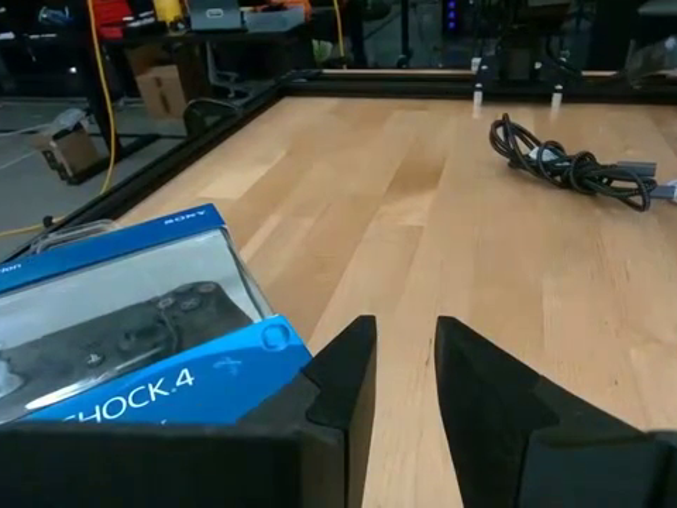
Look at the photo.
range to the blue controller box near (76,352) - 9.7in.
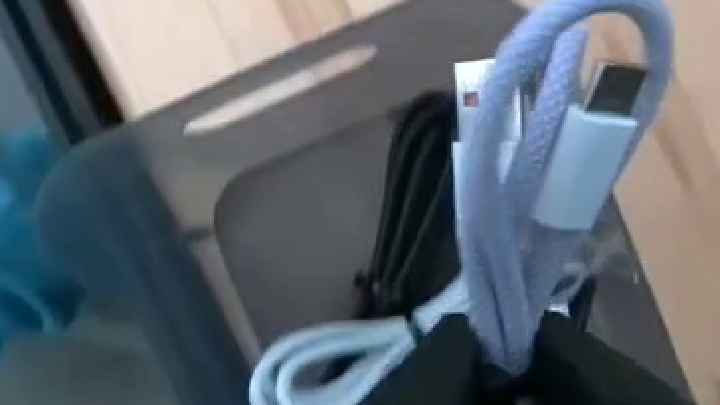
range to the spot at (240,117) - 8.9in.
